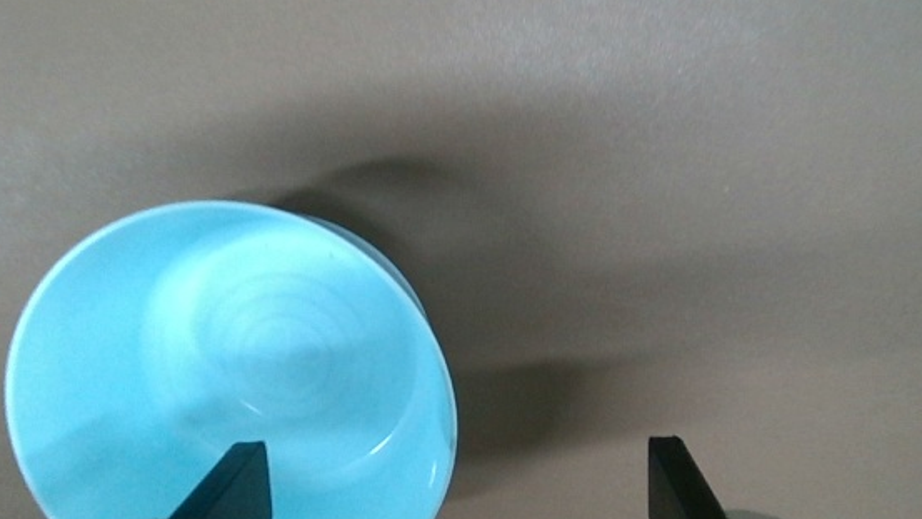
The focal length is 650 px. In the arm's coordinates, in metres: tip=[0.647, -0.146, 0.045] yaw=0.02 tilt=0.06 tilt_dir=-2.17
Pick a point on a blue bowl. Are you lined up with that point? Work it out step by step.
Blue bowl: at (204, 326)
Where the gripper would land: (475, 364)
Gap right in the picture ≈ -0.091 m
Gap up in the picture ≈ 0.017 m
Picture right, in the arm's axes = (cos(yaw), sin(yaw)) = (cos(0.02), sin(0.02)) = (1.000, 0.020)
Picture up, in the arm's axes = (-sin(yaw), cos(yaw)) = (-0.020, 1.000)
Move = gap right × picture right + gap up × picture up = -0.091 × (1.000, 0.020) + 0.017 × (-0.020, 1.000) = (-0.091, 0.015) m
Target = tip + move = (0.647, -0.146) + (-0.091, 0.015) = (0.556, -0.131) m
Distance to move = √((-0.091)² + 0.015²) = 0.092 m
Lined up (within 0.02 m)? 0.092 ≥ 0.02, so no
